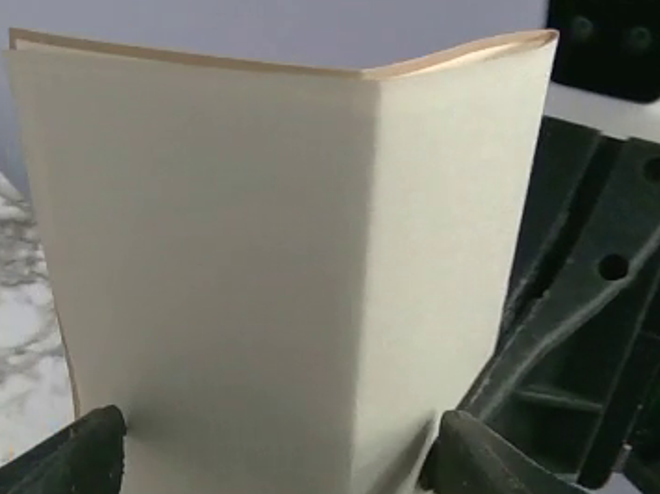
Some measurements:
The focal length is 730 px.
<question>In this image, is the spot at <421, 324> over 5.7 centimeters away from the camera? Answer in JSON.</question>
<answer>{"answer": true}</answer>
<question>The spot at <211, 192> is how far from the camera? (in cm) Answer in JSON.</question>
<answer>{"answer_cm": 11.8}</answer>
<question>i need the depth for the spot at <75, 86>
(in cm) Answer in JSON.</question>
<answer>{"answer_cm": 12.0}</answer>
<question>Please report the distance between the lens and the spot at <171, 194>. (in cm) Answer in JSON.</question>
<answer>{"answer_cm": 12.1}</answer>
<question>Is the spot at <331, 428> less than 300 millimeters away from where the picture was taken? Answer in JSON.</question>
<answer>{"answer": true}</answer>
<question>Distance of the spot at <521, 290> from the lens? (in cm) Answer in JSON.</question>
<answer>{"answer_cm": 19.6}</answer>
